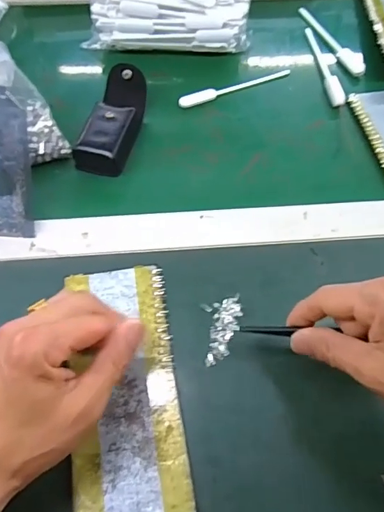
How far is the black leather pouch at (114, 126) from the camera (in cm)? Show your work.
Opposite edges: (139, 69), (89, 173)
Physical size ≈ 12.3 cm
Size in the image = √((139 - 89)² + (173 - 69)²) = 115 px
Focal length ≈ 440 px
Depth = focal length · physical size / size in the image = 440 · 12.3 / 115 = 47.1 cm
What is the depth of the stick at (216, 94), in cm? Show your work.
Opposite edges: (177, 104), (290, 71)
Physical size ≈ 14.1 cm
Size in the image = √((290 - 177)² + (104 - 71)²) = 118 px
Depth = focal length · physical size / size in the image = 440 · 14.1 / 118 = 52.6 cm
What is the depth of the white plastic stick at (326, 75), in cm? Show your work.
Opposite edges: (307, 27), (338, 107)
Physical size ≈ 10.7 cm
Size in the image = √((338 - 307)² + (107 - 27)²) = 86 px
Depth = focal length · physical size / size in the image = 440 · 10.7 / 86 = 54.7 cm
